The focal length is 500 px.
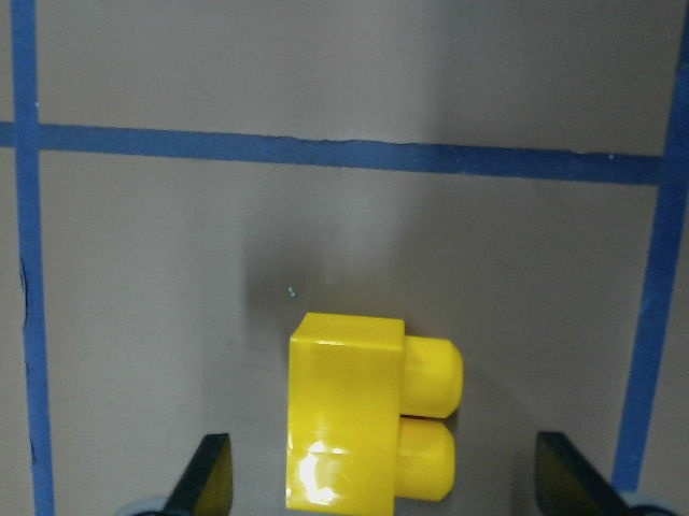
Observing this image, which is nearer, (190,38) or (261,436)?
(190,38)

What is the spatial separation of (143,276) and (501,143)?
144 millimetres

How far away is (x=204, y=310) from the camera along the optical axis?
0.20m

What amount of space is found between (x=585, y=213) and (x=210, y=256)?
0.14 m

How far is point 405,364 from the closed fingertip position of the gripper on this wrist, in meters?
0.02

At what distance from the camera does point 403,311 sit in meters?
0.19

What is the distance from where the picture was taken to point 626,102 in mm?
167

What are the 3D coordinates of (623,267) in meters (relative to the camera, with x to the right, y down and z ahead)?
(0.098, 0.002, 0.176)

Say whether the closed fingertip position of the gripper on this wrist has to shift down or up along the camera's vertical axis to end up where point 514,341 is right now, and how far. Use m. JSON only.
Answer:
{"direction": "up", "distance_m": 0.027}

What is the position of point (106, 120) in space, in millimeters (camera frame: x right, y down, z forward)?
(-91, -52, 188)

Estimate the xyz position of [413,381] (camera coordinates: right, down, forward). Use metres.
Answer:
(0.022, 0.041, 0.167)

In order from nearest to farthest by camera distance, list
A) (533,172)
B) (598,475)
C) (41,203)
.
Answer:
(598,475) → (533,172) → (41,203)

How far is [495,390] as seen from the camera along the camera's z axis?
0.19m

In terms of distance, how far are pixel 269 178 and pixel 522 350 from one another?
0.373 ft

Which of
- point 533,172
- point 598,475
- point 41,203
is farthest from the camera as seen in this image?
point 41,203

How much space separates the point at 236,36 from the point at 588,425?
19.3cm

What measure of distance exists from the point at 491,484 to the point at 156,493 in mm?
140

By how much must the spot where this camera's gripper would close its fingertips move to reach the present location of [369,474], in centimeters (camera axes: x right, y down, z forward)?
(-0.5, 1.3, 0.5)

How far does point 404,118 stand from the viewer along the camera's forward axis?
176mm

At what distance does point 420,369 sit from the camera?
0.549ft

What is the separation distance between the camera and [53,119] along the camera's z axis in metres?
0.19

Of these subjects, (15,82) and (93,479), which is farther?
(93,479)

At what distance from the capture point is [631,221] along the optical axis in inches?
6.82

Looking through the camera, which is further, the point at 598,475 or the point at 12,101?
the point at 12,101

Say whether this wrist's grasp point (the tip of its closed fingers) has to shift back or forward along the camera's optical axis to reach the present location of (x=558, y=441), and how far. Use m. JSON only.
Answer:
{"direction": "back", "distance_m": 0.025}

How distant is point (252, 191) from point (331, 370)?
0.07m

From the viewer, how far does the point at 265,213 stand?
0.19 m
